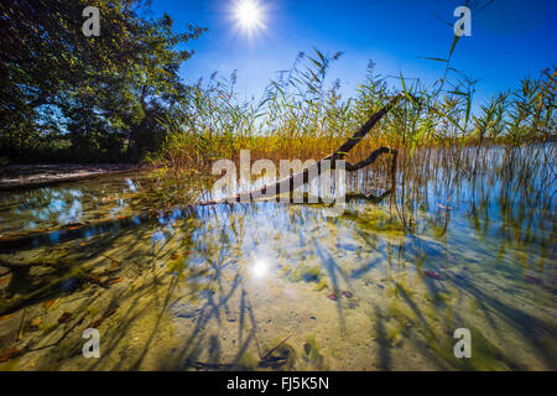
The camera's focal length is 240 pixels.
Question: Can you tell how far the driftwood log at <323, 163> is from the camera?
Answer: 2.11 meters

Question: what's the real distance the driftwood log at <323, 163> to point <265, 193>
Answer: 0.59 meters

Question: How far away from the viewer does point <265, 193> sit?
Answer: 2.25 meters

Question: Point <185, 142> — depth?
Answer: 2.48 meters

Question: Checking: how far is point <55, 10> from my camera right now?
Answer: 1.98 meters

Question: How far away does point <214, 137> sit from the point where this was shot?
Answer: 2.32 meters

